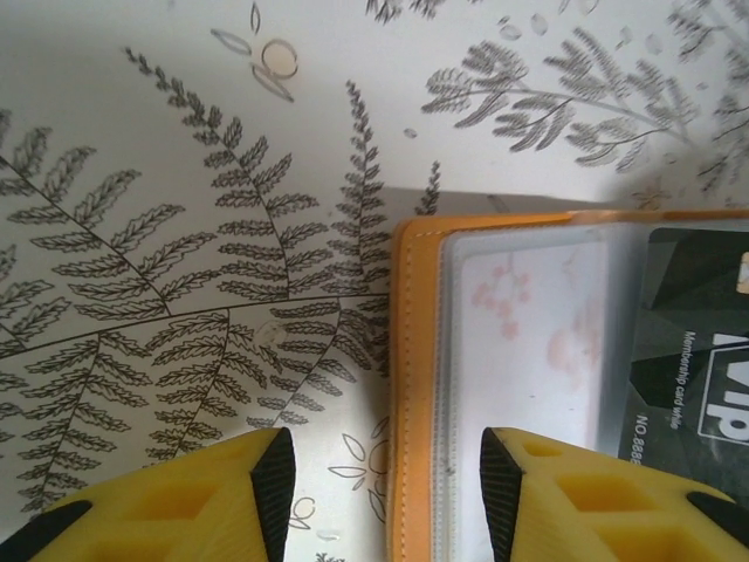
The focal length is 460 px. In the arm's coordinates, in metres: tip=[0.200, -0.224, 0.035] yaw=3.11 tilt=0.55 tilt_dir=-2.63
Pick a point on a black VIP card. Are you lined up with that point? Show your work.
Black VIP card: pixel (687, 401)
Where the gripper would land: (343, 405)
Error right in the picture ≈ 0.094 m
Error up in the picture ≈ -0.008 m
Picture right, in the arm's axes = (cos(yaw), sin(yaw)) = (cos(3.11), sin(3.11)) = (-1.000, 0.032)
Picture up, in the arm's axes = (-sin(yaw), cos(yaw)) = (-0.032, -1.000)
Move = error right × picture right + error up × picture up = 0.094 × (-1.000, 0.032) + (-0.008) × (-0.032, -1.000) = (-0.094, 0.011) m
New position = tip + move = (0.200, -0.224) + (-0.094, 0.011) = (0.106, -0.213) m
Distance to move = √((-0.094)² + 0.011²) = 0.095 m
Lined up (within 0.02 m)? 0.095 ≥ 0.02, so no
